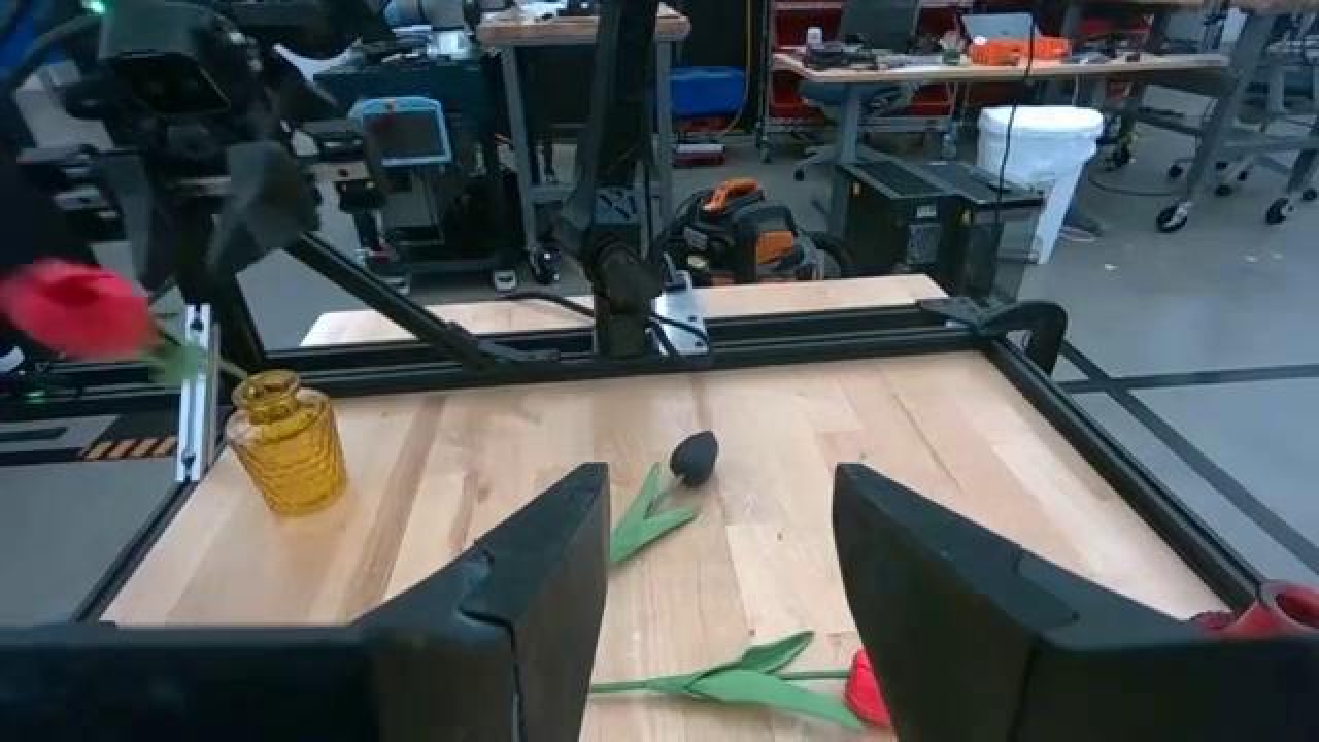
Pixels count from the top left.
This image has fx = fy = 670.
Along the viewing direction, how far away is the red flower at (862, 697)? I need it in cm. 35.3
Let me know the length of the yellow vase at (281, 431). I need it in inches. 4.3
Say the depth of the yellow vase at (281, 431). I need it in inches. 18.8
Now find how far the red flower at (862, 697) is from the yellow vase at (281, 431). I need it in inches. 16.6
